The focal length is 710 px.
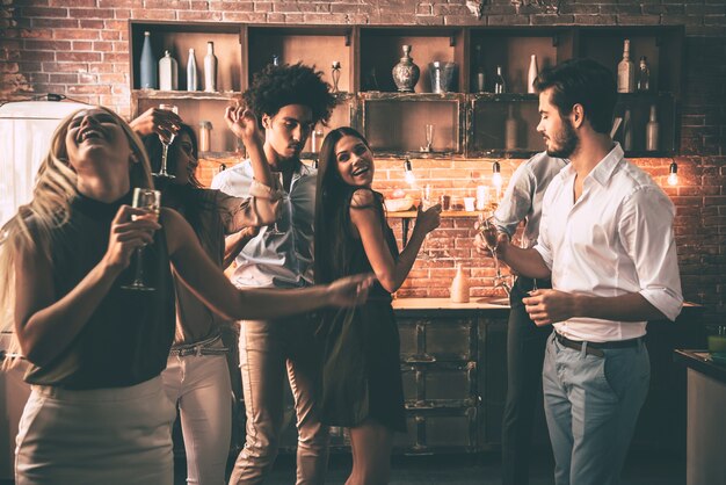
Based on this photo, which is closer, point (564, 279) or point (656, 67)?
point (564, 279)

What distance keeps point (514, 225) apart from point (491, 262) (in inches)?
56.4

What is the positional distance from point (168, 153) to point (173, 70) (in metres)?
2.39

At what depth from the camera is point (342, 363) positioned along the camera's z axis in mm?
2457

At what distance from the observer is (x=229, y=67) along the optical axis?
4.94 metres

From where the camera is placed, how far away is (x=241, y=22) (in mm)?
4645

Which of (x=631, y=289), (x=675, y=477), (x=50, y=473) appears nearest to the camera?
(x=50, y=473)

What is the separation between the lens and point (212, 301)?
1733 millimetres

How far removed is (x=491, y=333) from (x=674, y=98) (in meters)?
2.03

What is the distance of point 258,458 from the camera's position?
2.74m

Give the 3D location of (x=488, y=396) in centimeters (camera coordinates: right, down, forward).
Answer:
(75, 92, 428)

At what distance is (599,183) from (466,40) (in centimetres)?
284

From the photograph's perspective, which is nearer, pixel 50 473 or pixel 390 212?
pixel 50 473

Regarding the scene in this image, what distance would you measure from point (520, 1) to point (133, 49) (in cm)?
263

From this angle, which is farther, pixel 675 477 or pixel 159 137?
pixel 675 477

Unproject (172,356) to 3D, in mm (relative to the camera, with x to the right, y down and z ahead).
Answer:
(-626, 375, 2346)

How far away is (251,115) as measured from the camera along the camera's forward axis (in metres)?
2.47

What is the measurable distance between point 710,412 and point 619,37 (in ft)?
10.3

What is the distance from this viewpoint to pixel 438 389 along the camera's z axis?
14.0 ft

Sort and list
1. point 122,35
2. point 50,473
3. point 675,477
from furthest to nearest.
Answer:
point 122,35 > point 675,477 > point 50,473

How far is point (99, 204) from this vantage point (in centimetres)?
156

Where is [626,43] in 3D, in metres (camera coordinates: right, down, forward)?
(1.77, -1.34, 4.80)

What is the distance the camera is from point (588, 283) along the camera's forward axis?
2154 mm
